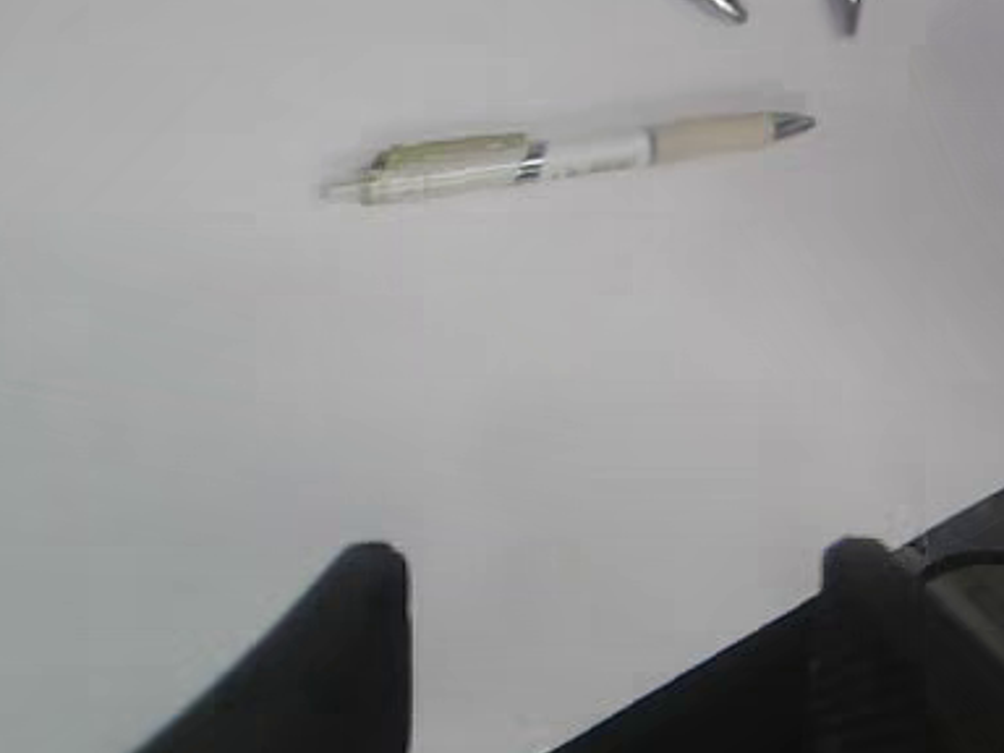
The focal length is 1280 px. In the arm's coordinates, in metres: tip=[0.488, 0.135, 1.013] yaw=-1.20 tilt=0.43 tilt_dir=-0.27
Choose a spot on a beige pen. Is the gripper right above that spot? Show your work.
Beige pen: at (437, 168)
Where the gripper would land: (364, 384)
Offset right in the image ≈ 0.019 m
Offset up in the image ≈ 0.060 m
Image right, in the arm's axes = (cos(yaw), sin(yaw)) = (cos(-1.20), sin(-1.20)) = (0.362, -0.932)
Image up, in the arm's axes = (-sin(yaw), cos(yaw)) = (0.932, 0.362)
Move = offset right · image right + offset up · image up = 0.019 · (0.362, -0.932) + 0.060 · (0.932, 0.362) = (0.063, 0.004) m
New position = tip + move = (0.488, 0.135) + (0.063, 0.004) = (0.551, 0.139) m
Length of the move = √(0.063² + 0.004²) = 0.063 m
Lined up (within 0.02 m)? 0.063 ≥ 0.02, so no
